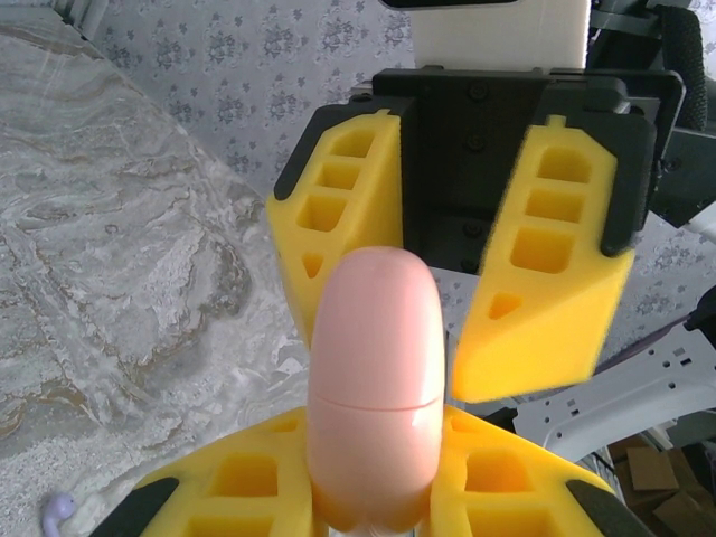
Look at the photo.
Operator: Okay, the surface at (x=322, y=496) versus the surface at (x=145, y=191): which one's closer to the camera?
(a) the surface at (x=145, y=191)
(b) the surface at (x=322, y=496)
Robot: b
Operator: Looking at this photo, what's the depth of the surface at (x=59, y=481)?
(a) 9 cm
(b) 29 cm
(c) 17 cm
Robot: b
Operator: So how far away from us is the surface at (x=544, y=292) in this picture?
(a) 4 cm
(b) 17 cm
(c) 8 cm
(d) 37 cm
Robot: c
